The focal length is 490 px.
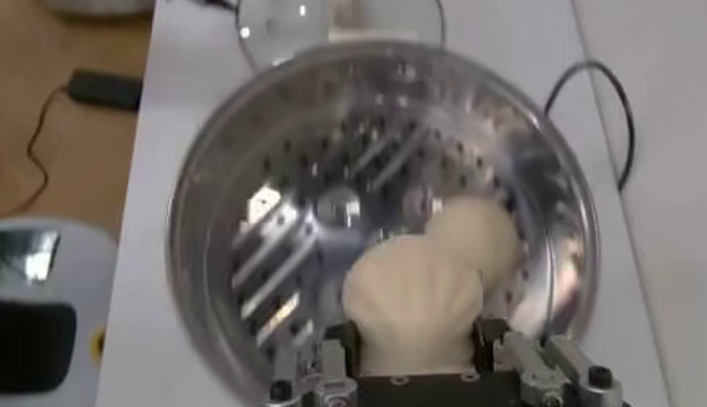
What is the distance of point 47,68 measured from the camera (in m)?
1.501

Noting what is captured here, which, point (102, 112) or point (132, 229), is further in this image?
point (102, 112)

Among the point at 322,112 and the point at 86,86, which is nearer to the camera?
the point at 322,112

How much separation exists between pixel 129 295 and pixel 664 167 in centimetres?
62.5

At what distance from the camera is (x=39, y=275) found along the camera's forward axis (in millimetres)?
1034

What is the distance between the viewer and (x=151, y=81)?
63.5 centimetres

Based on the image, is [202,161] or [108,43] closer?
[202,161]

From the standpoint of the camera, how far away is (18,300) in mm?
962

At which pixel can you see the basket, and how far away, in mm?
[285,218], 410 mm

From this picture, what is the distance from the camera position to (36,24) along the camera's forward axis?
155.7cm

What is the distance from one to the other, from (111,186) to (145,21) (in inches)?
22.28

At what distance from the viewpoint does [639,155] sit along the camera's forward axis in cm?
56.3

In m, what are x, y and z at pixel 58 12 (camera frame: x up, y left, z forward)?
(0.585, 0.903, 1.579)

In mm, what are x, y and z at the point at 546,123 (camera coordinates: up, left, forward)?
(64, -153, 376)

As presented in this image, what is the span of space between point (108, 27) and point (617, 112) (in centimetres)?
151.2

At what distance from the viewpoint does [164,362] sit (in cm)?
50.3

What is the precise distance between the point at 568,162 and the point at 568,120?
30.5cm

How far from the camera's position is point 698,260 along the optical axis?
53.0 centimetres
